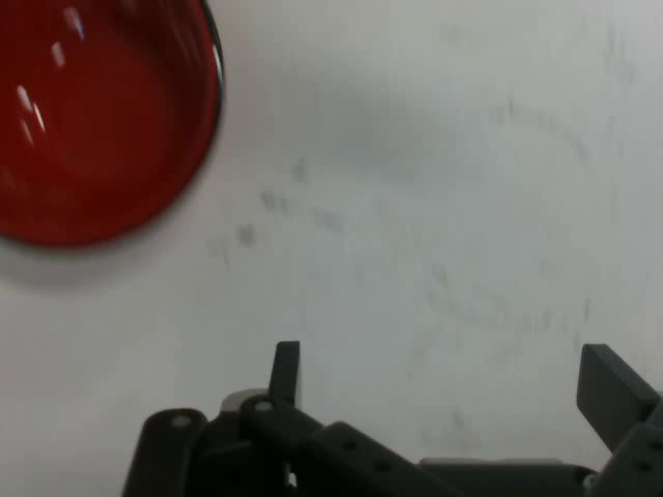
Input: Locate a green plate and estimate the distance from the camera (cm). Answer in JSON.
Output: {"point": null, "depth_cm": null}
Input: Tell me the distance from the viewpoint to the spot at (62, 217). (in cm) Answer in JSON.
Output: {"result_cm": 31.8}
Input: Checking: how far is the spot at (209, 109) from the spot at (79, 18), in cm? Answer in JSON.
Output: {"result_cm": 8.4}
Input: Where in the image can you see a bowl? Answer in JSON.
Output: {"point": [93, 114]}
